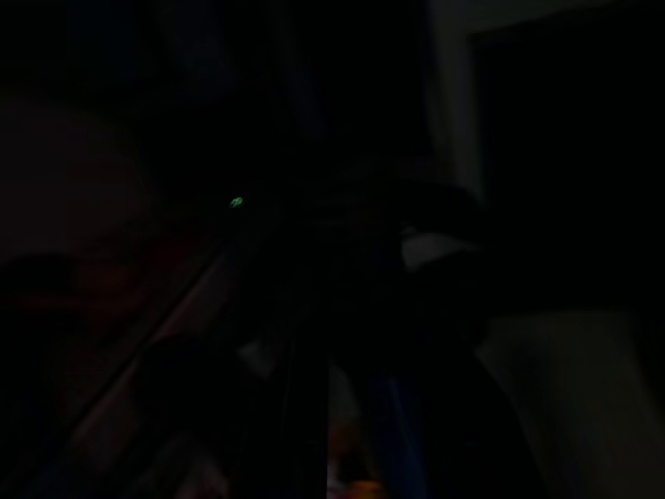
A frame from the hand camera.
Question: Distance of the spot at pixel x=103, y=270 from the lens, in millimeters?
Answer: The camera is 952 millimeters from the spot at pixel x=103, y=270.

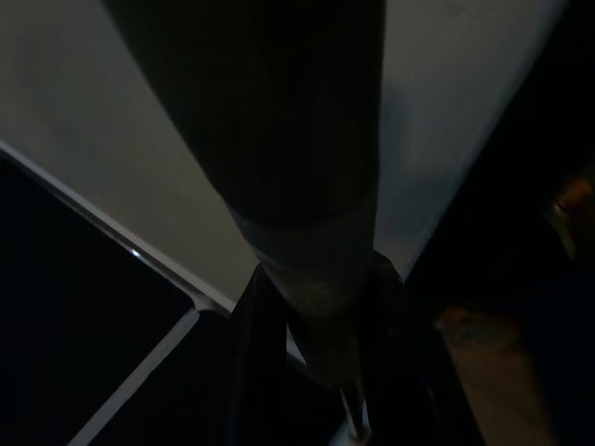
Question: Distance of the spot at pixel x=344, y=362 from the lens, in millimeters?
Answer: The camera is 88 millimeters from the spot at pixel x=344, y=362.

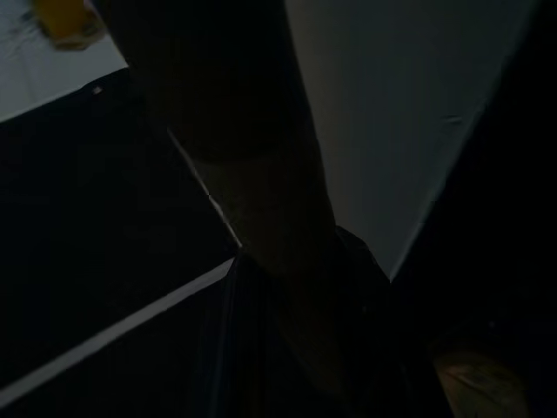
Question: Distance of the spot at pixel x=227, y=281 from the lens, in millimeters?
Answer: The camera is 71 millimeters from the spot at pixel x=227, y=281.

